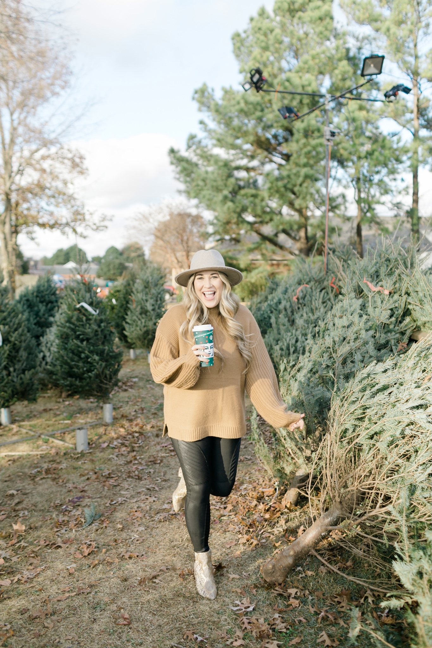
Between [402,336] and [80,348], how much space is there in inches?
185

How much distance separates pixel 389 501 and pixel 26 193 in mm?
20234

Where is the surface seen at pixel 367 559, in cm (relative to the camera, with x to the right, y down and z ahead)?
(107, 165, 320)

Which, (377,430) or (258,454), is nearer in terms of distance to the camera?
(377,430)

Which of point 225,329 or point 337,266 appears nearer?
point 225,329

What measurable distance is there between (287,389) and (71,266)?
5555 mm

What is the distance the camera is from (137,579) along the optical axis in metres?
3.29

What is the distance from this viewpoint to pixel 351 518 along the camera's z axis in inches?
119

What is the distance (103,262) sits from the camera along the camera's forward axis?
5256cm

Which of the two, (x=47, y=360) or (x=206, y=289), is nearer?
(x=206, y=289)

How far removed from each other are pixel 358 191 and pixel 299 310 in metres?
12.4

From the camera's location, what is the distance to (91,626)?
2807 mm

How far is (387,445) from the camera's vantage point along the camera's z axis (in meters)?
2.93

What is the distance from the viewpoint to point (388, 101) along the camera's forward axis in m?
9.38

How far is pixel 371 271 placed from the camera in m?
5.80

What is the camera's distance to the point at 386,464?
9.37ft

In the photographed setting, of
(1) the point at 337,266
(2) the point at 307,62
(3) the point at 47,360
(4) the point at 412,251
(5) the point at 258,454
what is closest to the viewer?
(5) the point at 258,454

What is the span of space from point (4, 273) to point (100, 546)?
17840 millimetres

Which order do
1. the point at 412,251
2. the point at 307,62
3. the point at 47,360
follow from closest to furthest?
the point at 412,251
the point at 47,360
the point at 307,62

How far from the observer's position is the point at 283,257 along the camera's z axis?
66.0 feet

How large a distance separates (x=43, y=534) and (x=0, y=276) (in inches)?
221

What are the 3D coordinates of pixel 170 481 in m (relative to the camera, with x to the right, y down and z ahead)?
(-0.52, 1.79, 5.18)

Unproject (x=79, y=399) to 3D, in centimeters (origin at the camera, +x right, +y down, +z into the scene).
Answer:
(-258, 143, 866)
